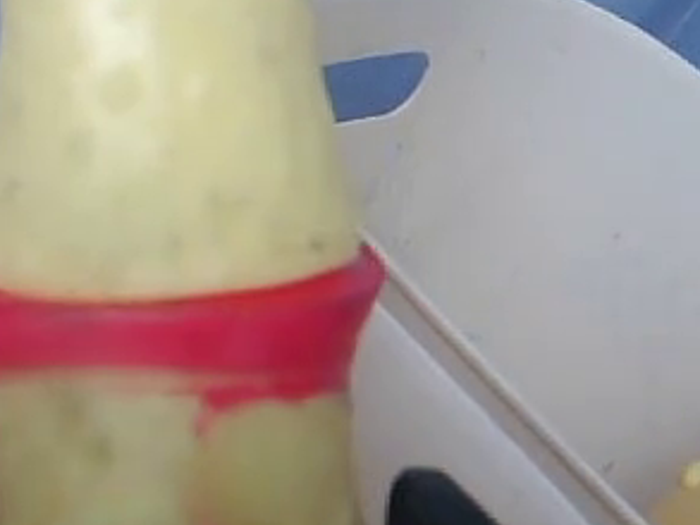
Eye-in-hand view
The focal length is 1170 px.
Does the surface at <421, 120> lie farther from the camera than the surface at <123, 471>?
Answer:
Yes
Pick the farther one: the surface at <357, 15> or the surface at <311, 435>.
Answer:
The surface at <357, 15>
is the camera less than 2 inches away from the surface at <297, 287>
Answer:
No
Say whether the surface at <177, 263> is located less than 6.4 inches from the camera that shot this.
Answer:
Yes
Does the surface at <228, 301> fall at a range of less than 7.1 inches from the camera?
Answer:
Yes
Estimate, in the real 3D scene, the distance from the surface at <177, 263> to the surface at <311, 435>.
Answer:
Approximately 0.7 inches
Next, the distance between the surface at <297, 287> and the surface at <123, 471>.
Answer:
Approximately 0.7 inches
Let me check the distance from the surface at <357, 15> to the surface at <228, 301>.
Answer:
Approximately 10.4 inches
